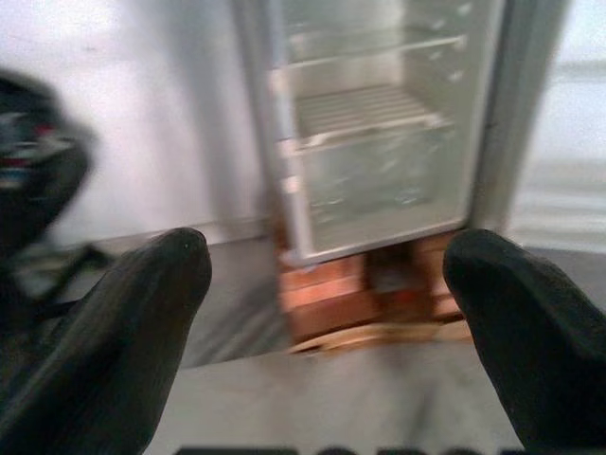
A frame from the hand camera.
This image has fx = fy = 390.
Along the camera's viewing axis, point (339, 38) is ninety-seven centimetres out.
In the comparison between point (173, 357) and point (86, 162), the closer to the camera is point (173, 357).
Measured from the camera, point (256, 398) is ninety-one centimetres away.
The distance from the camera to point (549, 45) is sixty centimetres.
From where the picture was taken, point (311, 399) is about eighty-nine centimetres away.
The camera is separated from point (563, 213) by seventy-seven centimetres.
